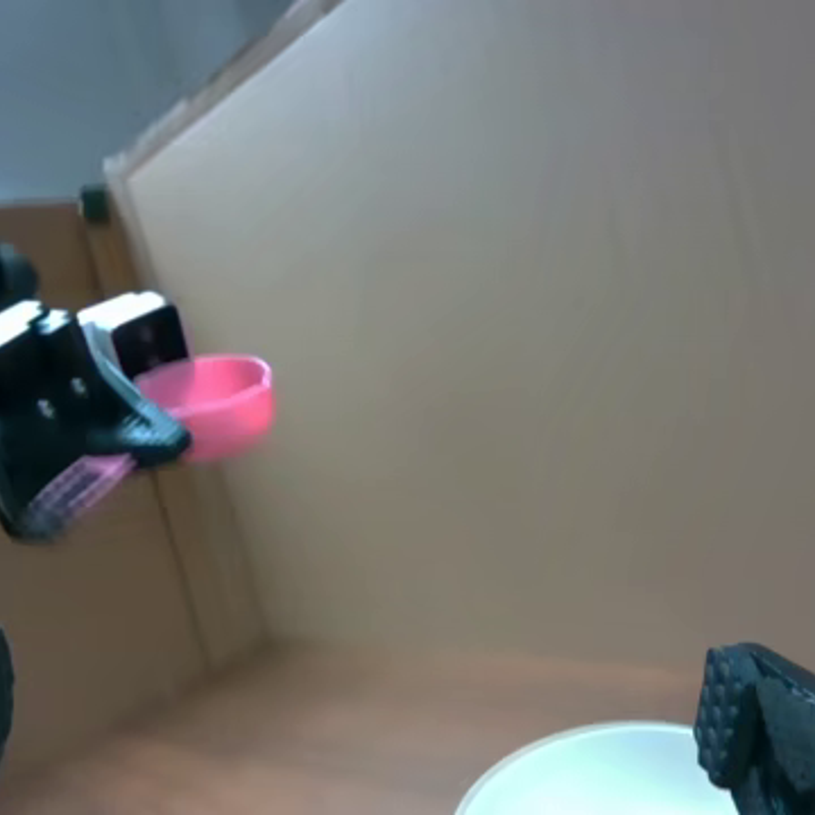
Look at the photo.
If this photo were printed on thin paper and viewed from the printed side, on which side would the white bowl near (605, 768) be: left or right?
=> Right
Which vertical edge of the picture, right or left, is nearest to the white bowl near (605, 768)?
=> Right
